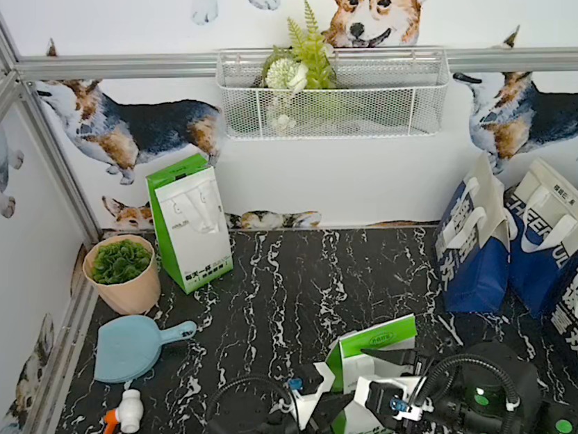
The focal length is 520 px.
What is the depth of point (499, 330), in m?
1.060
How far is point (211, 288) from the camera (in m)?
1.129
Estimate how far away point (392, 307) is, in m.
1.096
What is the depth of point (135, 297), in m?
1.017
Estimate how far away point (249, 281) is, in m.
1.146
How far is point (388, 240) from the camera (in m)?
1.230
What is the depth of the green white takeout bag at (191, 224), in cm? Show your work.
Actual span ≈ 13.4 cm
Edge pixels: (157, 232), (225, 217)
Apparent span = √((225 - 157)² + (232 - 217)²) = 70 px
Depth = focal length · actual span / apparent span = 520 · 13.4 / 70 = 99.5 cm
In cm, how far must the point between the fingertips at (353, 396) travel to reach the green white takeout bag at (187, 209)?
46.5
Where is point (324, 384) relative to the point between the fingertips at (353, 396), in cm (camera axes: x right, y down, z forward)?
-4.6, -3.9, -10.2
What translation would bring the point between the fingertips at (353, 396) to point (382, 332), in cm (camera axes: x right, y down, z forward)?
3.7, -10.2, -4.8
